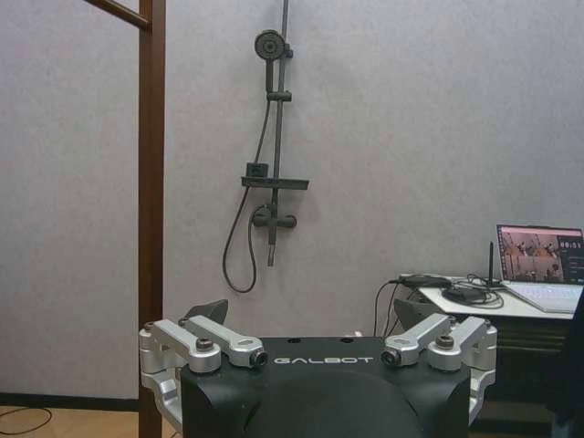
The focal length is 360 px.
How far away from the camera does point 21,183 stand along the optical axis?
1620 mm

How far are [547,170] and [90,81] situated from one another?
6.794ft

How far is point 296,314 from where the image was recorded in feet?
5.464

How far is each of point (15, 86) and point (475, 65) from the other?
6.650 feet

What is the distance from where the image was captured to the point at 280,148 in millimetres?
1597

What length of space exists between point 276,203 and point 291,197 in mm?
91

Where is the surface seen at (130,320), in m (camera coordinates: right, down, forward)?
(-0.763, 0.446, 1.675)

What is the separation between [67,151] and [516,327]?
190.1 cm

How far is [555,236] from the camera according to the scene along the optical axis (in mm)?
1447

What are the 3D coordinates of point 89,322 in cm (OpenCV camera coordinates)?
(-96.0, 45.6, 167.8)

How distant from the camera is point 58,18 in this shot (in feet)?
5.083

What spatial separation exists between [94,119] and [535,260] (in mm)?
1951

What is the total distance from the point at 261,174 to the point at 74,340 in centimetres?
119.3

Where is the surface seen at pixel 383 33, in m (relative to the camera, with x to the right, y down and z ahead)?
(0.387, -0.832, 1.543)

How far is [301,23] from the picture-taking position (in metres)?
1.543

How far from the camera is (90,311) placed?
1673 millimetres

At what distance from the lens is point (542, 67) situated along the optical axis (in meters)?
1.552

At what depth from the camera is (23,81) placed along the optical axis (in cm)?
157.7
